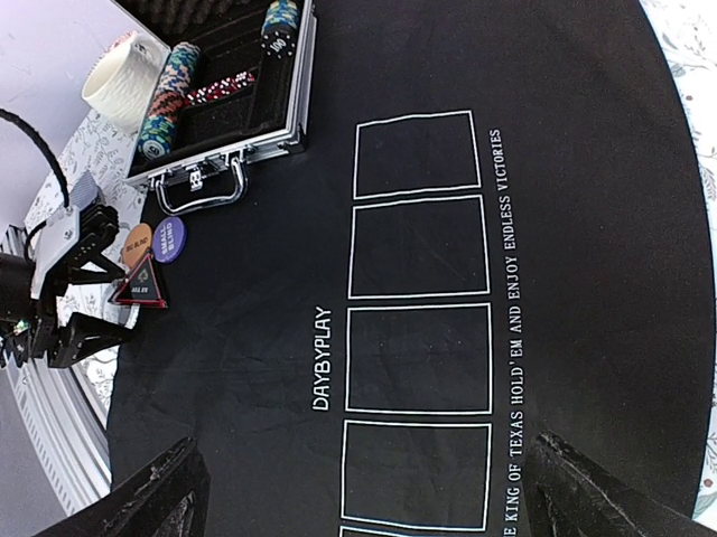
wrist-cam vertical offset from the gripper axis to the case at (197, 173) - 27 millimetres up
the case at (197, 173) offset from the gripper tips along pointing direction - 262 millimetres
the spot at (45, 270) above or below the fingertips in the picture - above
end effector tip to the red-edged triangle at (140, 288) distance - 313 millimetres
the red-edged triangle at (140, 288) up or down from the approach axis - down
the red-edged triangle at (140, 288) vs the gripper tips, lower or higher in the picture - higher
